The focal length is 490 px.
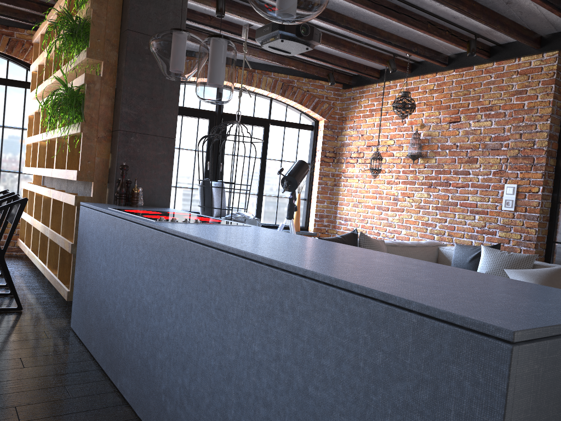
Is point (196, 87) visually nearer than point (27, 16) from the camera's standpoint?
Yes

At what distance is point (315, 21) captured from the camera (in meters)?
4.74

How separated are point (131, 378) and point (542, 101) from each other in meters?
4.31

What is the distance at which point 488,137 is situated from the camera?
16.4 ft

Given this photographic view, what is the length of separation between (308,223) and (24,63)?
415 centimetres

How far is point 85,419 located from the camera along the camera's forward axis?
2.04 m

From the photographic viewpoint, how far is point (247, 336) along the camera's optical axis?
1.39 metres

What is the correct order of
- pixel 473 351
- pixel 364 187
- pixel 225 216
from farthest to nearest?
pixel 364 187
pixel 225 216
pixel 473 351

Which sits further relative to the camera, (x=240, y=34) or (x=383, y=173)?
(x=383, y=173)

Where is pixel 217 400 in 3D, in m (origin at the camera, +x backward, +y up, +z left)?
(-1.52, -0.58, 0.20)

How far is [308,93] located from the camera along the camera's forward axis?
673 cm

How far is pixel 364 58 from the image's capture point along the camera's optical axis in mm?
5397

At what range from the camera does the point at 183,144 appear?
142ft

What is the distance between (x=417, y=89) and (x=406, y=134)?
0.54 m

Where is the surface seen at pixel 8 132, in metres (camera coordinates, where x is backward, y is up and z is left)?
(-38.15, 6.38, 21.36)

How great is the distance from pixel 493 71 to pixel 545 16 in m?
0.90

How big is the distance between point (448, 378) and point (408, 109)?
17.8 feet

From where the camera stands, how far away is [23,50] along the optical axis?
5.64 metres

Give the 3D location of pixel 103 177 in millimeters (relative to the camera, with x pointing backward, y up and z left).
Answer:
(-3387, 249, 1232)

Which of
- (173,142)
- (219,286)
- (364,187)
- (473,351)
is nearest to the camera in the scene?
(473,351)

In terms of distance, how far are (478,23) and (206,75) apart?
309 cm

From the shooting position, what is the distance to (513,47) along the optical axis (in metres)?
4.77

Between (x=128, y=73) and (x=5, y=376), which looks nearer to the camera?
(x=5, y=376)
